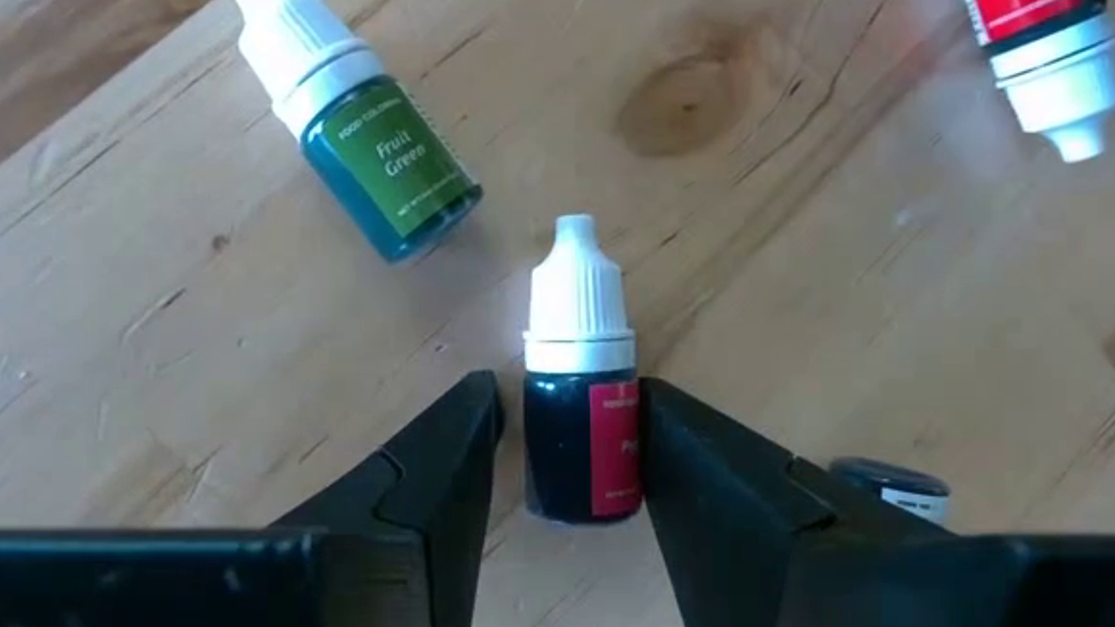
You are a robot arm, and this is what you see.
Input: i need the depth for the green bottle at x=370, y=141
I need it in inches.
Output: I'd estimate 3.3in.
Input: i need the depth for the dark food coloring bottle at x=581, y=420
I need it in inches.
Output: I'd estimate 3.5in.
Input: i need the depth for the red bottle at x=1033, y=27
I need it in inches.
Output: I'd estimate 4.3in.
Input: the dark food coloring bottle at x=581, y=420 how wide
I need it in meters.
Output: That'd be about 0.016m.
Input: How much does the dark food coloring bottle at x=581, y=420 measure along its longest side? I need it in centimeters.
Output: close to 4.6cm
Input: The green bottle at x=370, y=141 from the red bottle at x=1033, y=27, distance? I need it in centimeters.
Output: I'd say 11.8cm.
